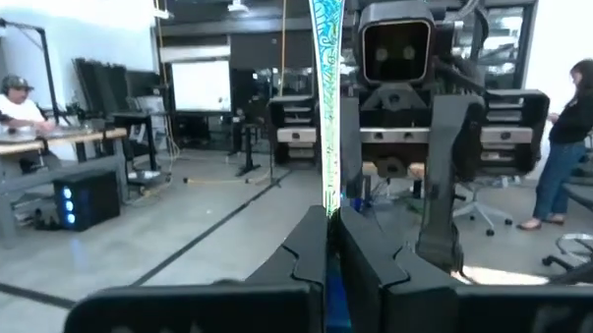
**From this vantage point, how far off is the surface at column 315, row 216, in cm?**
Roughly 9.5 centimetres.

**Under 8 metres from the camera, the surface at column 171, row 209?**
Yes.

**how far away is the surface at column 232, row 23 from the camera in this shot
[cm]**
Roughly 493.6 centimetres.

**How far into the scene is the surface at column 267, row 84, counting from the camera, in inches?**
Roughly 190.0 inches.

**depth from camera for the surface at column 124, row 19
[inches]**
Roughly 185.5 inches.

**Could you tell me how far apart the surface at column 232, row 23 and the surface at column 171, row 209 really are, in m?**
Roughly 3.101 metres.

